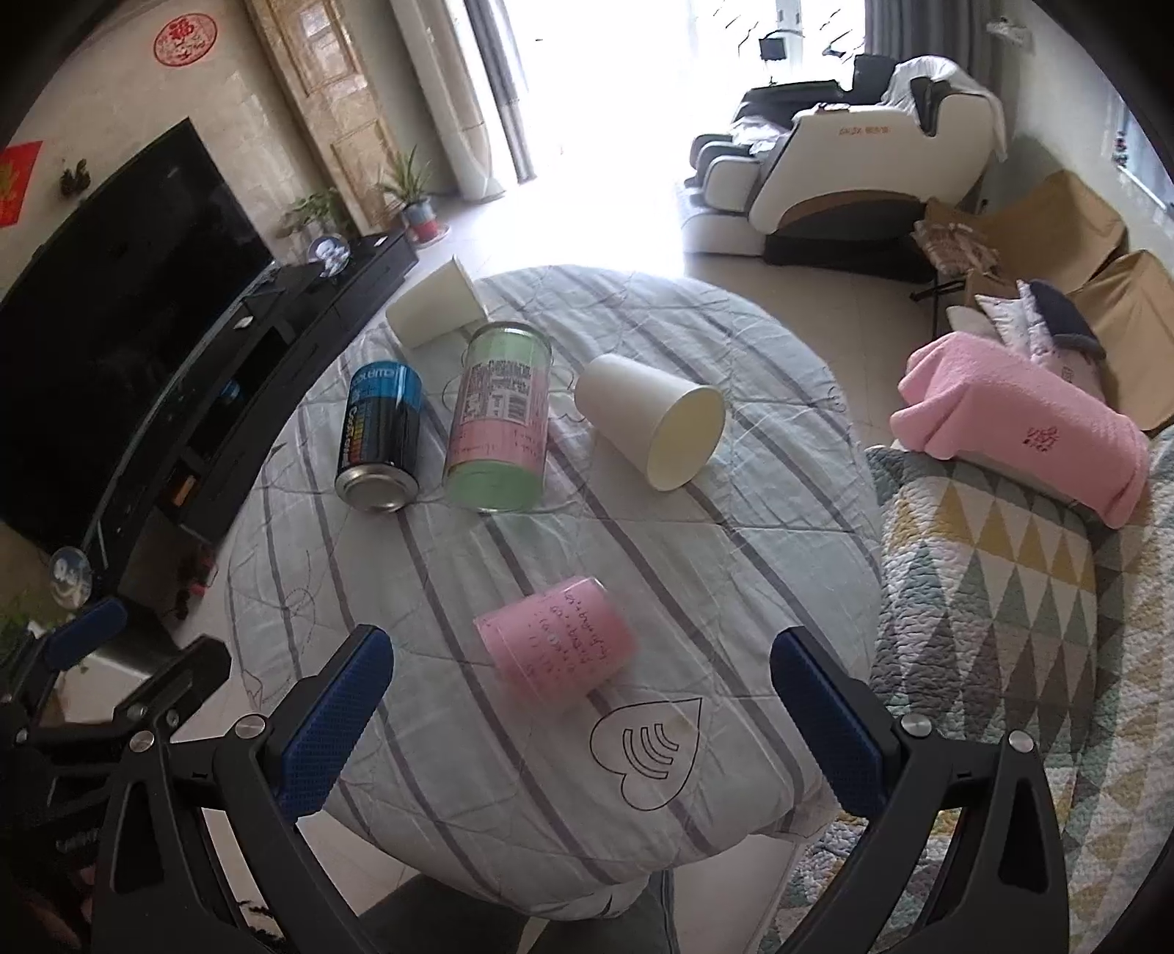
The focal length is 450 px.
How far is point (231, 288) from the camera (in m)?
1.208
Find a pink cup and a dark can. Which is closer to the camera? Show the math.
Pink cup: at (564, 641), depth ≈ 21.4 cm
Dark can: at (381, 425), depth ≈ 30.7 cm
Depths: 21.4 < 30.7
Answer: pink cup
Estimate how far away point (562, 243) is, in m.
1.765
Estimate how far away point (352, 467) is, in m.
0.288
